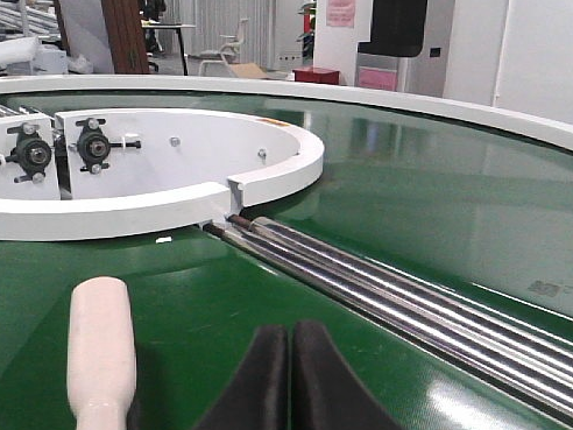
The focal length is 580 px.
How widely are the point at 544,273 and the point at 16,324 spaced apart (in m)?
0.495

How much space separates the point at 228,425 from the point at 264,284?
46.9 cm

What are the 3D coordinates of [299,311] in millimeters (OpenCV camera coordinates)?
(12, 84, 501)

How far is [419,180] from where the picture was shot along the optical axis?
2.949 feet

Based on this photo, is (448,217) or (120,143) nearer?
(448,217)

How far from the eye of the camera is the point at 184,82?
1709 mm

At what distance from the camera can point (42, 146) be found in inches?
40.73

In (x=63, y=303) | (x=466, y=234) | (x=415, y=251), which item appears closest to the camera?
(x=63, y=303)

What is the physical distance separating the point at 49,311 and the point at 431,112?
1.136m

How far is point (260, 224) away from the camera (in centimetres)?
69.5

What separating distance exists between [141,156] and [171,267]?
63.1 centimetres

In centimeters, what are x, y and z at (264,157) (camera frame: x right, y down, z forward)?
(-4.0, -10.7, 107.8)

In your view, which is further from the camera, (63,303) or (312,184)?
(312,184)

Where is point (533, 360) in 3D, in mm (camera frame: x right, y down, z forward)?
(189, 112, 444)

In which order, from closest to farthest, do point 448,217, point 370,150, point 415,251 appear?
1. point 415,251
2. point 448,217
3. point 370,150

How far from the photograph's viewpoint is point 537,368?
1.424ft

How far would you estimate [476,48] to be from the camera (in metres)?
3.532

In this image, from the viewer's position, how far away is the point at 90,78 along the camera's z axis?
1.611m

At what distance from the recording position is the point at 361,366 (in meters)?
0.428

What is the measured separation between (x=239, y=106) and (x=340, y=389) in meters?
1.429

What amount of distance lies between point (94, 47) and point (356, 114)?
121.1 centimetres

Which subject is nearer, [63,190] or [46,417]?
[46,417]

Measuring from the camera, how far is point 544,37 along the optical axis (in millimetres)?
3276
